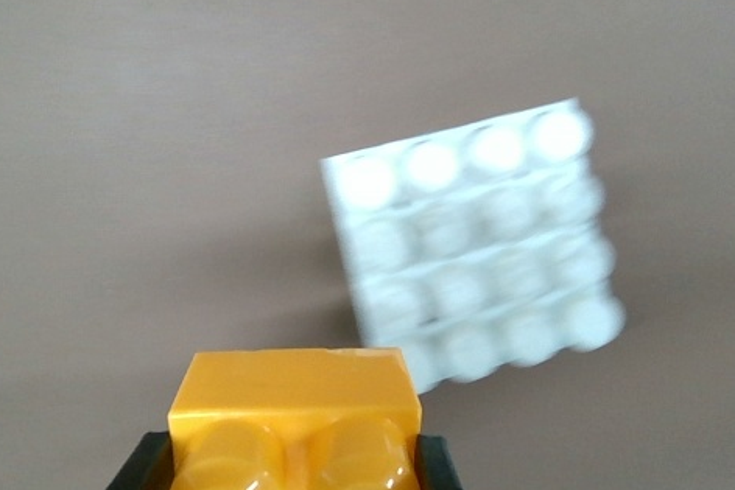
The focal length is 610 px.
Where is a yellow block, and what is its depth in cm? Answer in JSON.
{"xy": [290, 431], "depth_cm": 14.6}
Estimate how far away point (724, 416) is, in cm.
34.2
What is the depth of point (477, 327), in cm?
30.8
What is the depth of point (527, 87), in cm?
30.7
